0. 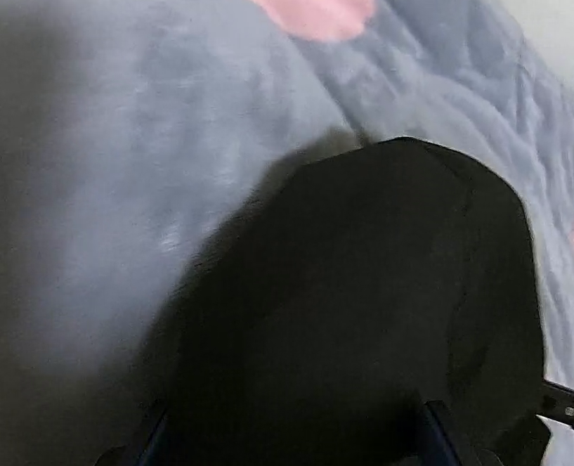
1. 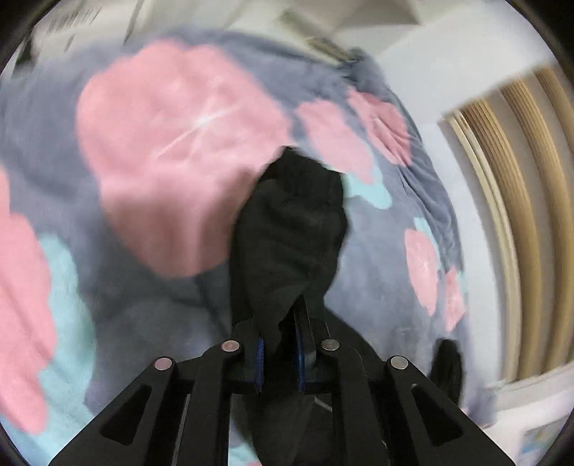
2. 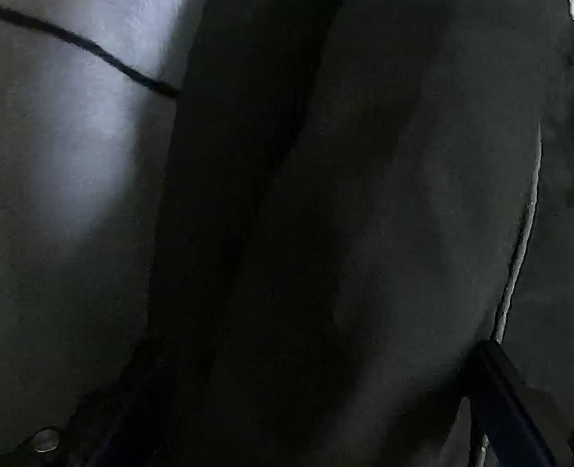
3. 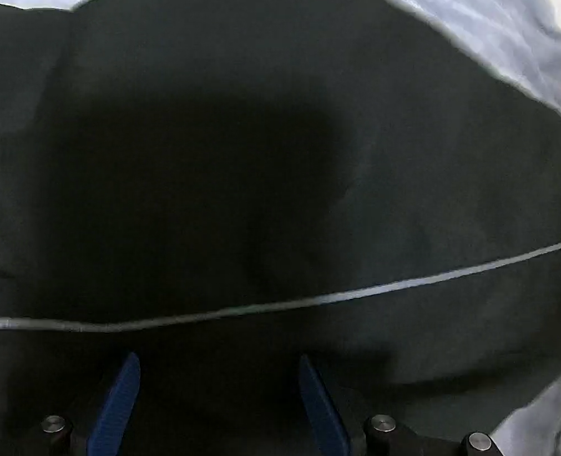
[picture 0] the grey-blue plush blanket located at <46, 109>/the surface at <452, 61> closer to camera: the grey-blue plush blanket located at <46, 109>
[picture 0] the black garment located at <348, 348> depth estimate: 107 millimeters
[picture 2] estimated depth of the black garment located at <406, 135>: 85 millimeters
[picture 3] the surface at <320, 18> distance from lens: 145 millimeters
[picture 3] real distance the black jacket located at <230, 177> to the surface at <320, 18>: 98 millimeters
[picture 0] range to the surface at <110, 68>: 113 millimeters
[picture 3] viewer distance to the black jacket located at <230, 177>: 114 millimeters
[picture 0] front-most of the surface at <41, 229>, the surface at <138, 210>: the surface at <41, 229>
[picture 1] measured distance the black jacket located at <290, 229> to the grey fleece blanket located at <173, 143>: 135 millimeters
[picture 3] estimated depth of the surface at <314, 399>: 93 millimeters
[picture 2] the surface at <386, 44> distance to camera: 90 millimeters
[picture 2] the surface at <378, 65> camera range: 90 millimeters
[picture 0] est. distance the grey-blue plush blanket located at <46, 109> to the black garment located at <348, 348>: 99 millimeters
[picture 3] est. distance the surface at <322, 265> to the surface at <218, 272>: 37 millimeters
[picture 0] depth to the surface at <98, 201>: 105 millimeters
